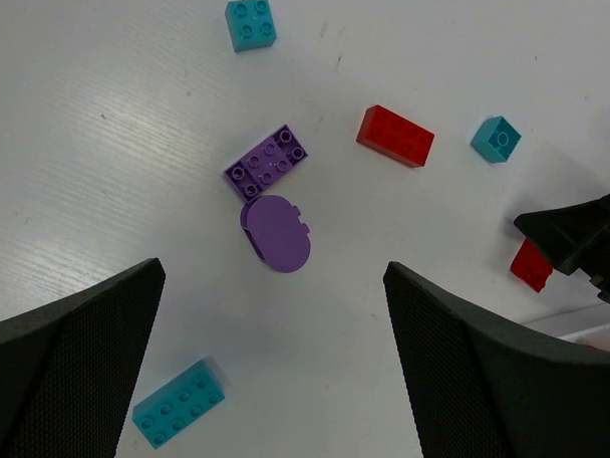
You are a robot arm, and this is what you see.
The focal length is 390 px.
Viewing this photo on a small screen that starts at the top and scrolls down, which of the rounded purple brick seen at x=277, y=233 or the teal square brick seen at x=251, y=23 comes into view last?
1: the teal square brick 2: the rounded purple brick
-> 2
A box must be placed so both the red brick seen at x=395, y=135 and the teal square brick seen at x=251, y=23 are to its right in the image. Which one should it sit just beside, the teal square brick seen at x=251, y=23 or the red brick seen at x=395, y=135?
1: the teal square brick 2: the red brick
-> 1
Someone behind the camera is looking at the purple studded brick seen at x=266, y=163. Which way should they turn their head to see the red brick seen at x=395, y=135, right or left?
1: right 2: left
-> 1
